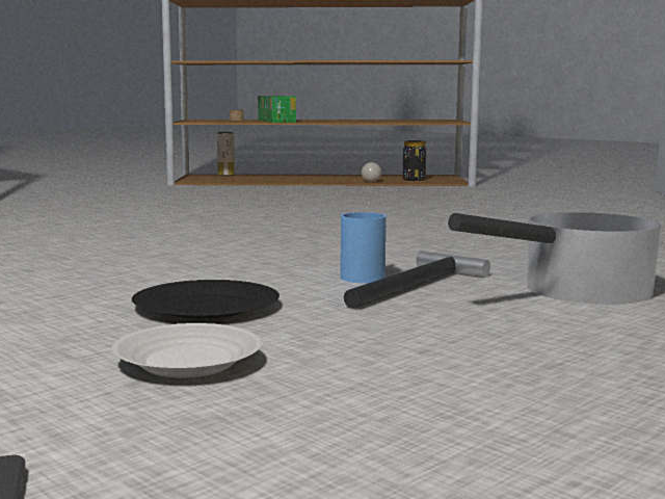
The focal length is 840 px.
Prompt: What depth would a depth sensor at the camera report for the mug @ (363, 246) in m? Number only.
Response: 1.190

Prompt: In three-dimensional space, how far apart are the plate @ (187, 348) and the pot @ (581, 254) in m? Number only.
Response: 0.524

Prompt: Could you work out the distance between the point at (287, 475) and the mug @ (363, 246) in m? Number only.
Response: 0.614

